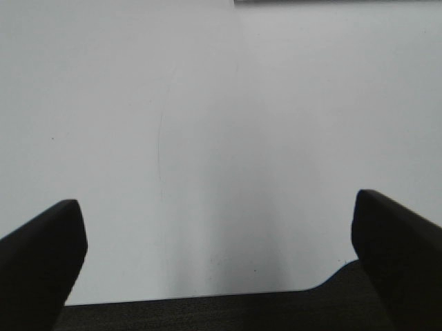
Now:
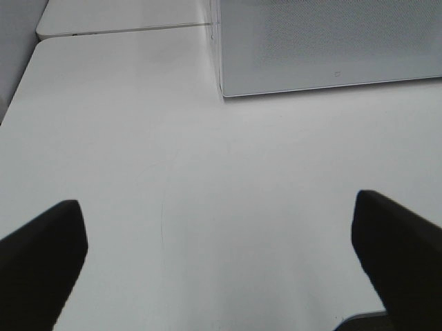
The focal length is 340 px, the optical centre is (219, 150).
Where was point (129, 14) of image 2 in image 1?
out of view
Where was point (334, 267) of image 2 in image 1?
[342, 210]
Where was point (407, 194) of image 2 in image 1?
[431, 134]
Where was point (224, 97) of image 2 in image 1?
[235, 1]
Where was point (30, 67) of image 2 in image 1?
out of view
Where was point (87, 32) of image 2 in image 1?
out of view
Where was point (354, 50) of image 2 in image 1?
out of view
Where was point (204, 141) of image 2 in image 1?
[208, 57]
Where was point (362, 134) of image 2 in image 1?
[392, 58]
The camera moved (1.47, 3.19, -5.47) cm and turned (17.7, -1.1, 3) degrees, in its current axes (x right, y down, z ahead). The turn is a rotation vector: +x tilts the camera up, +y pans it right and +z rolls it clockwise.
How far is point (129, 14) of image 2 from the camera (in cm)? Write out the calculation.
Same point in image 1: out of view, so can't triangulate
Estimated depth ≈ 74.8 cm
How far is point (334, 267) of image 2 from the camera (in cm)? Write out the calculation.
Same point in image 1: (342, 210)
Lens distortion: small
With the camera's turn undone = (342, 210) rotated by (-17.7, 1.1, -3) degrees = (370, 322)
Disparity in y = 322 - 267 = 55 px
Pixels from centre = 322 - 150 = 172 px
Depth = (focal length · move down - pixels from centre · move ahead) / disparity = (340 · 3.19 - 172 · (-5.47)) / 55 = (1084.6 - (-940.84)) / 55 = 2025.44 / 55 = 36.8 cm
